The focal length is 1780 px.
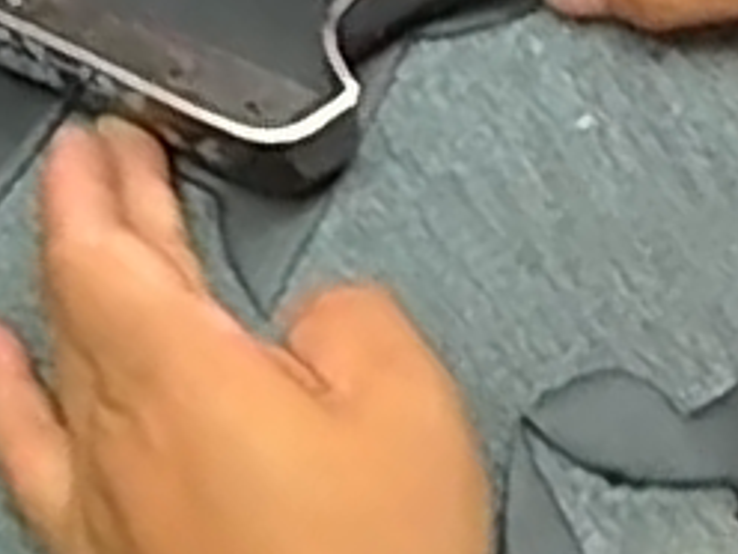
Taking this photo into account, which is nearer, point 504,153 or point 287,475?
point 287,475

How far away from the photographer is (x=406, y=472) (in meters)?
0.337

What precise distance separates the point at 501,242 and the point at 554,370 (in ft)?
0.106

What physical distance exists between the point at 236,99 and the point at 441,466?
105 mm

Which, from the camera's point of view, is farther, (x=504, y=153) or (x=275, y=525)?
(x=504, y=153)

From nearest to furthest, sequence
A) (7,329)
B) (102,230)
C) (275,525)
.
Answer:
(275,525) → (102,230) → (7,329)

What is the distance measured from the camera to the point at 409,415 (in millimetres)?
342

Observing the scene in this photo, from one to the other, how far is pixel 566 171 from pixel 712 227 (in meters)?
0.036

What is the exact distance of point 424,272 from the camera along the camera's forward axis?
40.8 centimetres

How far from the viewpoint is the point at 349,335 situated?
0.359 m

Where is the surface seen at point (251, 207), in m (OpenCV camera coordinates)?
(-0.027, -0.016, 0.417)

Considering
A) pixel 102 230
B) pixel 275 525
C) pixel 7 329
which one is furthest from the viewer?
pixel 7 329

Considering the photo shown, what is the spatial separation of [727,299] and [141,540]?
143mm

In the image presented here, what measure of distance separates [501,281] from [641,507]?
0.196 feet

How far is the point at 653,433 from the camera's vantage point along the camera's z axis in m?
0.392

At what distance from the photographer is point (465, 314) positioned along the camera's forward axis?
1.328 ft

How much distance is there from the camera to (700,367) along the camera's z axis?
395 millimetres

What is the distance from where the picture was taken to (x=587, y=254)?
407 mm

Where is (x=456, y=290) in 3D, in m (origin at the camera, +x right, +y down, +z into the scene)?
(0.020, 0.003, 0.406)

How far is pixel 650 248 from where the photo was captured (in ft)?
1.333

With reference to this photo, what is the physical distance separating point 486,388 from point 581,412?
2.2 cm

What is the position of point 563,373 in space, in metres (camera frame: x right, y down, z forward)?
(0.044, 0.022, 0.398)
